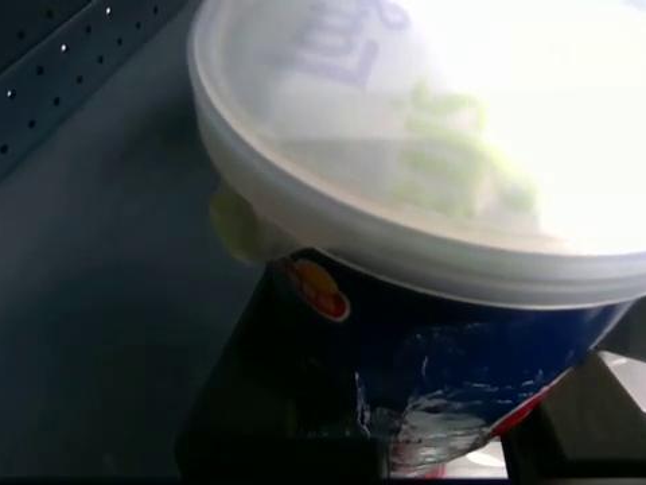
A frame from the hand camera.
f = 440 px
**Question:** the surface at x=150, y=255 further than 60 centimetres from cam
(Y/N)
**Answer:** N

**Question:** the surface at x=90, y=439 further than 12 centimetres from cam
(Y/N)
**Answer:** Y

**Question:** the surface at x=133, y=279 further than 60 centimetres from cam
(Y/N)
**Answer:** N

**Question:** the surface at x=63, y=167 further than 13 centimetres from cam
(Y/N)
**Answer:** Y

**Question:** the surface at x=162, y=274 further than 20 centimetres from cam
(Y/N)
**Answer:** Y

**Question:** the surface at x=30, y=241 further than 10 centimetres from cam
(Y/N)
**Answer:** Y

